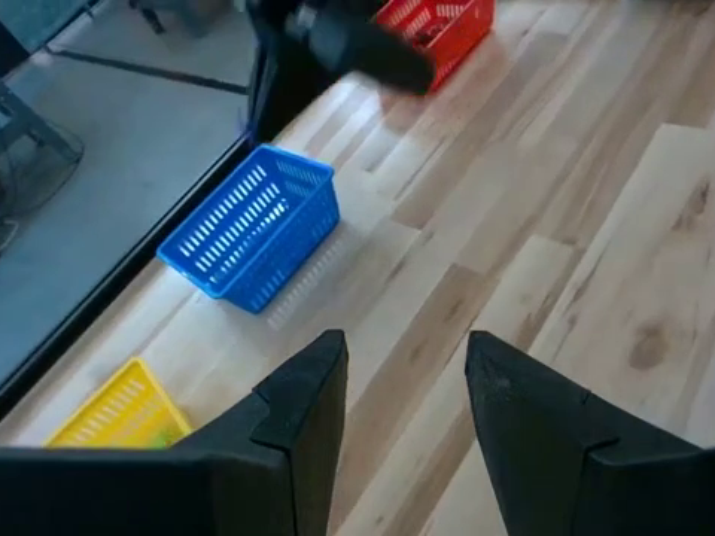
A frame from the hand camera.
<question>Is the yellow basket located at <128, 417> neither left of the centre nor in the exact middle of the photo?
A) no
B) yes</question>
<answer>A</answer>
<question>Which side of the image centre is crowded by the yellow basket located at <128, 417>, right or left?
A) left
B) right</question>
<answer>A</answer>
